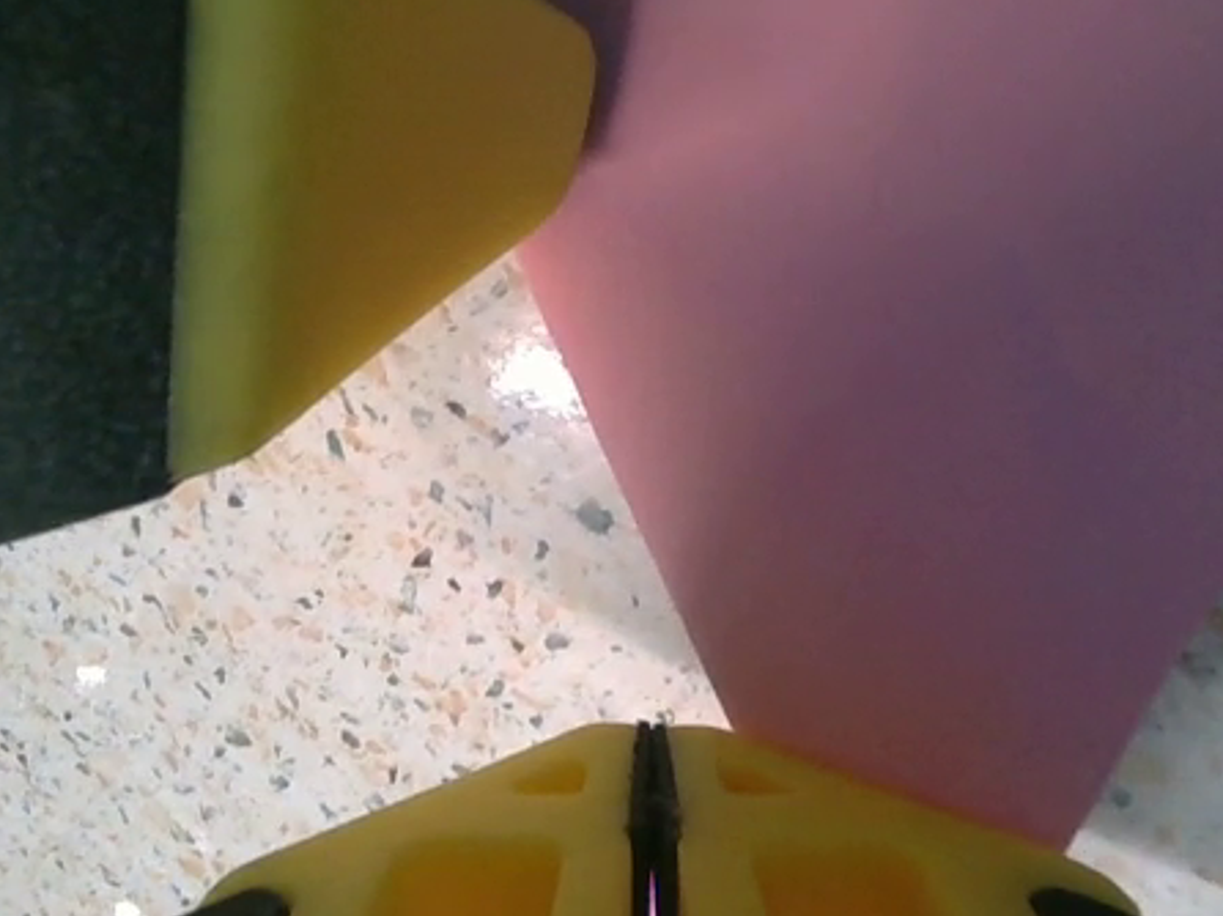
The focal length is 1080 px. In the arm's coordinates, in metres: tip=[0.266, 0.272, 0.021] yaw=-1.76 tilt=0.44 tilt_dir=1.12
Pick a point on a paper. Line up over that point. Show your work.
Paper: pixel (991, 314)
Spot straight below the gripper: (709, 691)
Gap right in the picture ≈ 0.023 m
Gap up in the picture ≈ 0.042 m
Picture right, in the arm's axes = (cos(yaw), sin(yaw)) = (cos(-1.76), sin(-1.76)) = (-0.188, -0.982)
Picture up, in the arm's axes = (-sin(yaw), cos(yaw)) = (0.982, -0.188)
Move = gap right * picture right + gap up * picture up = 0.023 * (-0.188, -0.982) + 0.042 * (0.982, -0.188) = (0.037, -0.030) m
Goal = tip + move = (0.266, 0.272) + (0.037, -0.030) = (0.303, 0.242) m
Length of the move = sqrt(0.037^2 + (-0.030)^2) = 0.048 m
Lined up already (within 0.02 m)? 0.048 >= 0.02, so no
